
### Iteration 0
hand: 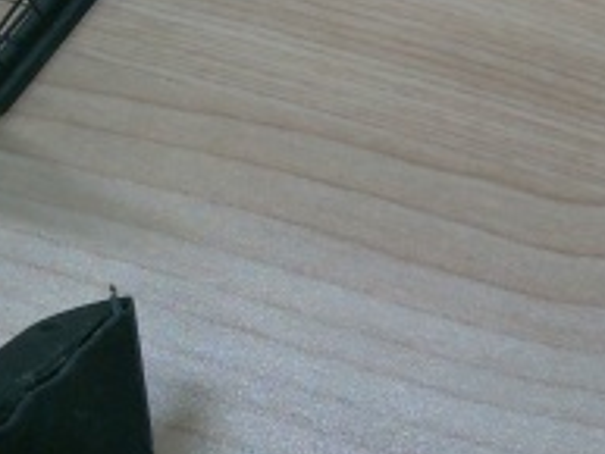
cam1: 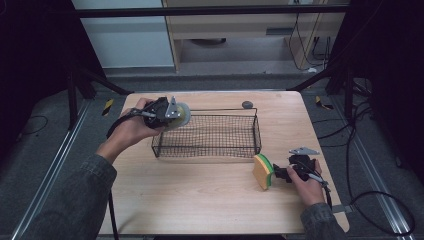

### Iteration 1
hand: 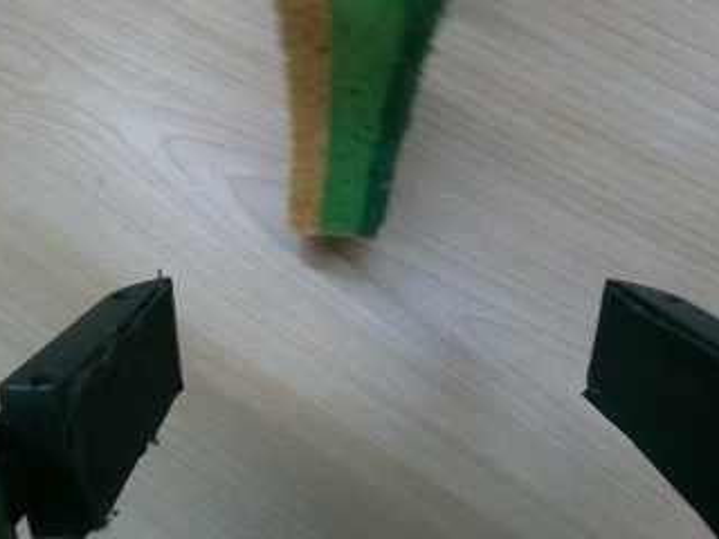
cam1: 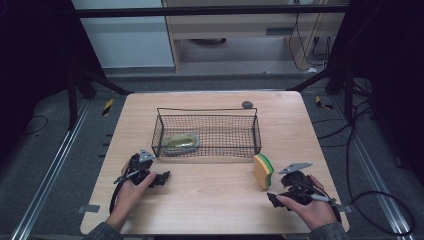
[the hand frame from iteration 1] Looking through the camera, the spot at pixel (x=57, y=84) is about 0.17 m away.
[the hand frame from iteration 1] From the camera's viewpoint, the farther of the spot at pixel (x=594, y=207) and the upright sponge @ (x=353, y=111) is the spot at pixel (x=594, y=207).
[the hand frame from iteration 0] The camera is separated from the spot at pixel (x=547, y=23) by 0.13 m.
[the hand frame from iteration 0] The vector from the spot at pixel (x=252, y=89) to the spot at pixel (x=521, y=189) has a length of 0.05 m.
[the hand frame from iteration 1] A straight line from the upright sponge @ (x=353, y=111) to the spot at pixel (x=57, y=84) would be 0.13 m long.
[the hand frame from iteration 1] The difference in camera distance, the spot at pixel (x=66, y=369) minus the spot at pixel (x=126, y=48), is -0.11 m.
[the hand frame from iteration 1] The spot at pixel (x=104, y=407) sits 0.07 m from the camera.
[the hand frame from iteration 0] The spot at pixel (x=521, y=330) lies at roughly 0.10 m from the camera.
